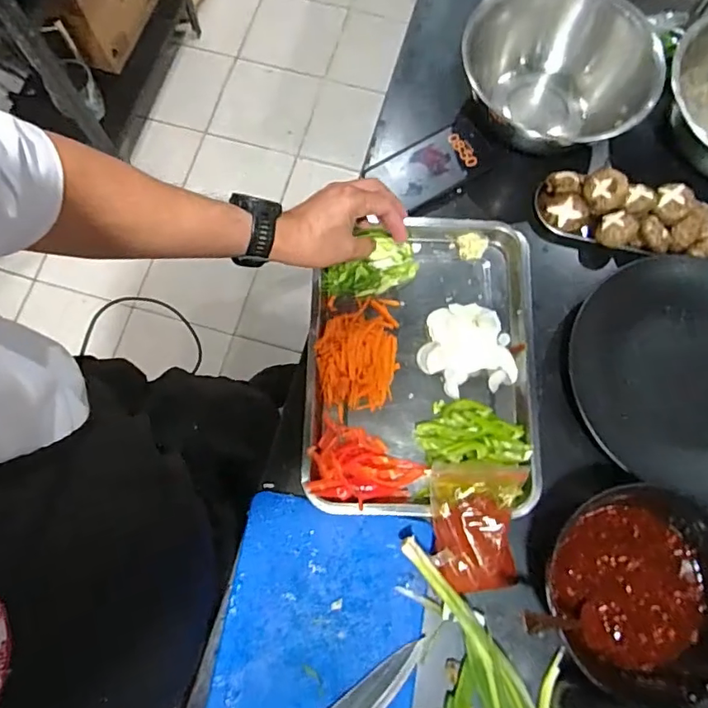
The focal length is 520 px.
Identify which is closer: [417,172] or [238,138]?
[417,172]

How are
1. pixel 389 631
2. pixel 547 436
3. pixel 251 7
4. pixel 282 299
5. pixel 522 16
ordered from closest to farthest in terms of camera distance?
pixel 389 631
pixel 547 436
pixel 522 16
pixel 282 299
pixel 251 7

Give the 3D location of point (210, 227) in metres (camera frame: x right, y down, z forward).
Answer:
(-0.119, -0.105, 0.428)

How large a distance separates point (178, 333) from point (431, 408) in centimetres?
102.9

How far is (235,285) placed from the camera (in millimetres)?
1476

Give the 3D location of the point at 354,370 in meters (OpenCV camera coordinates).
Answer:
(0.000, 0.019, 0.566)

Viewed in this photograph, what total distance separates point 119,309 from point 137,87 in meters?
0.631

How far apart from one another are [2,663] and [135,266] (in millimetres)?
1375

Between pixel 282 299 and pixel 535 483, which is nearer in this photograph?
pixel 535 483

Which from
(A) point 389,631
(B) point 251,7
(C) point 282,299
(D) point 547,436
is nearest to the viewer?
(A) point 389,631

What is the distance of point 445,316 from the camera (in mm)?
601

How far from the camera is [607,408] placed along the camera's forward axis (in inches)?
22.79

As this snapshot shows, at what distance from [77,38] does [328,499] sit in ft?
4.488

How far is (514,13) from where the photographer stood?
2.147 feet

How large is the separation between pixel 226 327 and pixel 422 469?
999 mm

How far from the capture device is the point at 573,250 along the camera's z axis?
64.3cm

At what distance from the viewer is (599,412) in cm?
57.8

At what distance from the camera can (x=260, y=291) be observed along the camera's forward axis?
1474 millimetres

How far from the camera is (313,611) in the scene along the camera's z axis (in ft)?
1.732

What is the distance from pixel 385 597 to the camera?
0.531m

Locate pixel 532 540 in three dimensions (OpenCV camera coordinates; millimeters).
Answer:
(193, 201, 556)

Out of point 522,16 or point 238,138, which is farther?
point 238,138

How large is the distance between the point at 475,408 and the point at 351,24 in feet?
5.321
